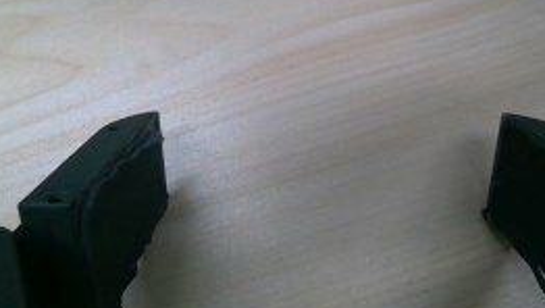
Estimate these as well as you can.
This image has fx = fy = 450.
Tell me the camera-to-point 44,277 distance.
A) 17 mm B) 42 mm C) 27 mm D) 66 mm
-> D) 66 mm
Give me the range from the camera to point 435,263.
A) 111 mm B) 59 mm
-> A) 111 mm
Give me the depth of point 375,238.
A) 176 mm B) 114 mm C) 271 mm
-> B) 114 mm
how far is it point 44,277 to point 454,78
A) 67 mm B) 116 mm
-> B) 116 mm
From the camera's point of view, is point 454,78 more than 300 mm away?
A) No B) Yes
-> A) No
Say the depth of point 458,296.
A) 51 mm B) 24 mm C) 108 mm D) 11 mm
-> C) 108 mm
